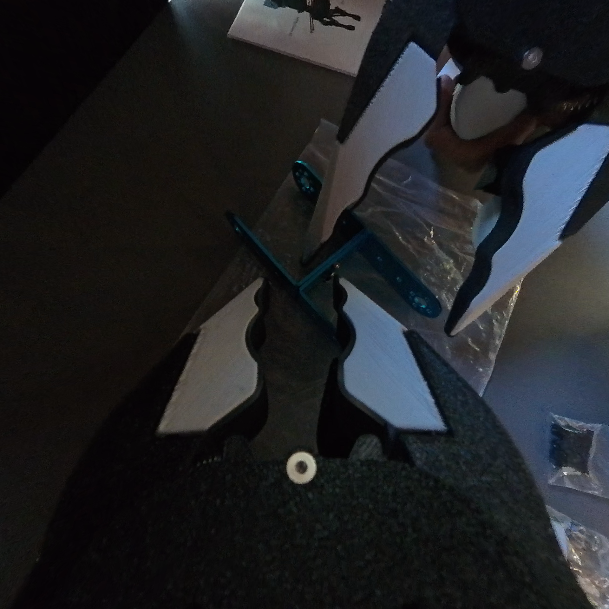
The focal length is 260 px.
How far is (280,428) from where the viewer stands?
5.66 inches

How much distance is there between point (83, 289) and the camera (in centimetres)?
15.2

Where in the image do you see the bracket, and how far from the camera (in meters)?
(398, 280), 0.155 meters

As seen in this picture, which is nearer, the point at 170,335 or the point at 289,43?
the point at 170,335

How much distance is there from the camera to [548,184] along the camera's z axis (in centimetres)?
10.2

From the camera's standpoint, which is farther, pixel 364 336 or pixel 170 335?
pixel 170 335

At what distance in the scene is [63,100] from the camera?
16.8cm

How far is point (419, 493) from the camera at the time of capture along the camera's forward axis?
0.048 meters

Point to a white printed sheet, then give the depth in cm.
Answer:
(296,36), 20.6 cm

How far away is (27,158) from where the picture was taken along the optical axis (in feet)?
0.536

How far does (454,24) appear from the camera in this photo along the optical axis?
0.300ft

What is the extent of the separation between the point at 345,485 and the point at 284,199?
0.167 meters

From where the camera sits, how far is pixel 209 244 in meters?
0.164

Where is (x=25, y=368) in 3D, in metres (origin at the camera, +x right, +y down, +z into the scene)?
(-0.153, 0.035, 0.140)

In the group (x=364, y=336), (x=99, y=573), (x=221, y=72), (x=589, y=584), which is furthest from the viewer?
(x=221, y=72)

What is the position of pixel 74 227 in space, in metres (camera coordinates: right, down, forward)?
(-0.144, -0.048, 0.160)

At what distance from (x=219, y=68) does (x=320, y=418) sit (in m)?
0.260

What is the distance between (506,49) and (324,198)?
0.080m

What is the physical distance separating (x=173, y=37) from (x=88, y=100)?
0.083 metres
